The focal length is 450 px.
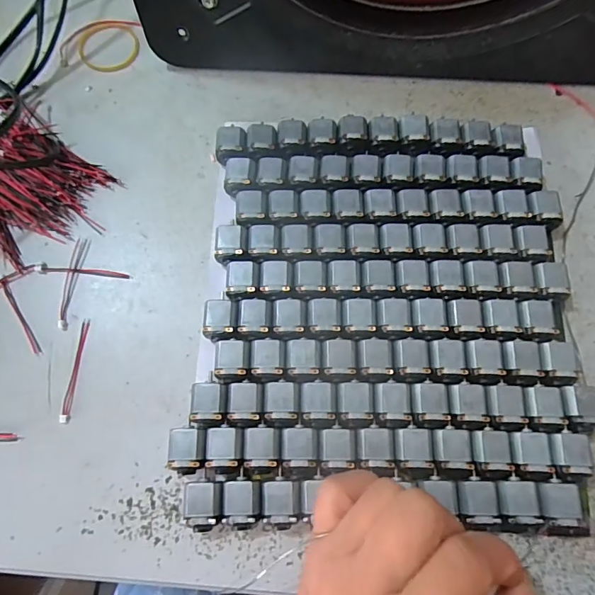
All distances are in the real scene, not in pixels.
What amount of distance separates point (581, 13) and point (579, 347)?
198mm

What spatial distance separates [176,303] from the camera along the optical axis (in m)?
0.272

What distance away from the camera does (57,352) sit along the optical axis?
0.262 metres

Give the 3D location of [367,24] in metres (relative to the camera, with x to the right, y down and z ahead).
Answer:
(0.044, -0.171, 0.279)

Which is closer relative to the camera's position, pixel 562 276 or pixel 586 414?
pixel 586 414

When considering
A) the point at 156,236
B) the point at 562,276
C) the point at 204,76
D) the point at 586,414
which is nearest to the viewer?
the point at 586,414

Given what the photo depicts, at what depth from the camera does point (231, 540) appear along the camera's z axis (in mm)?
231

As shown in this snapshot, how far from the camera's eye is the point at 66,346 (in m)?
0.263

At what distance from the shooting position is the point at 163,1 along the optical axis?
0.915 ft

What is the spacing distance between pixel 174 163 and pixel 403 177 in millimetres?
151

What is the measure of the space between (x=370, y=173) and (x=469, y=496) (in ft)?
0.618

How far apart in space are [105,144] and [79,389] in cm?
16.4

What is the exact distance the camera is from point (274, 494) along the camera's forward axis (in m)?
0.224

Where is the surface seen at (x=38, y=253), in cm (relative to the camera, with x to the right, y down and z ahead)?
(-16.4, -2.8, 28.2)

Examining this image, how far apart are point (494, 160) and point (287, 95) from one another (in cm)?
14.6

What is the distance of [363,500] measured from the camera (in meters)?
0.187

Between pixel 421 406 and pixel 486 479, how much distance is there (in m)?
0.048

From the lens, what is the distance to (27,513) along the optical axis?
23.6cm

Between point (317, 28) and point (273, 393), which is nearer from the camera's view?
point (273, 393)

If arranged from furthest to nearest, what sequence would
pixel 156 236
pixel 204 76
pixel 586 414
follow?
pixel 204 76
pixel 156 236
pixel 586 414

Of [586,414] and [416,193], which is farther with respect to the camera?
[416,193]

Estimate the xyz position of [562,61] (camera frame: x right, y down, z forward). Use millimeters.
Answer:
(176, -157, 296)

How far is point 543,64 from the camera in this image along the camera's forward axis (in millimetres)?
299
